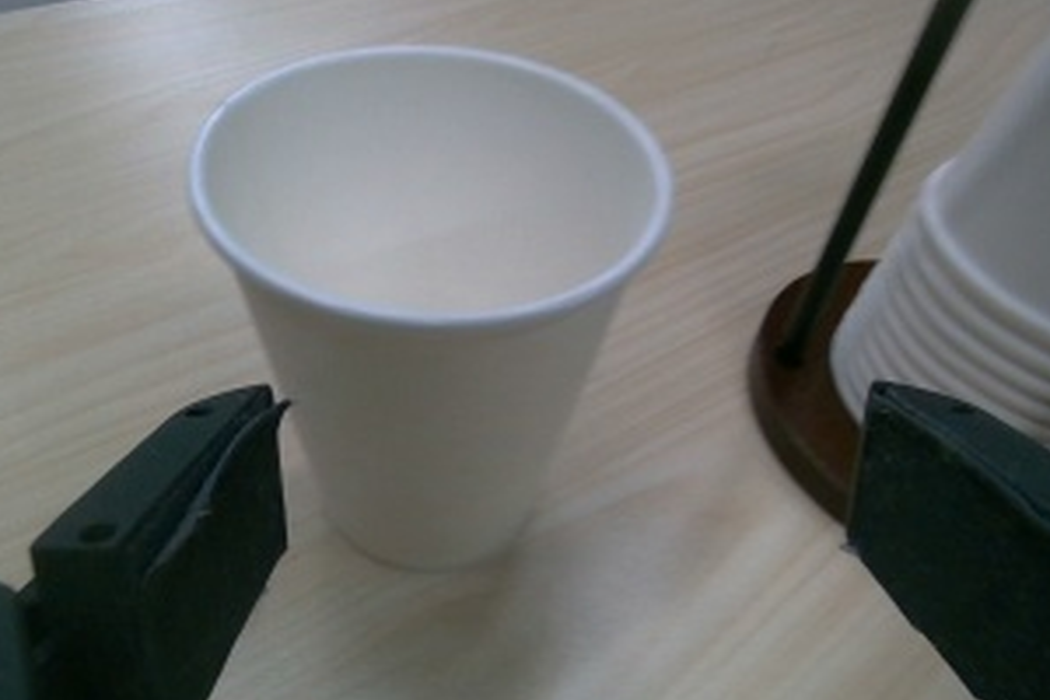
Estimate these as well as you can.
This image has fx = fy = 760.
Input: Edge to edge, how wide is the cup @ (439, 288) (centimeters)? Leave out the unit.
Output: 7.0
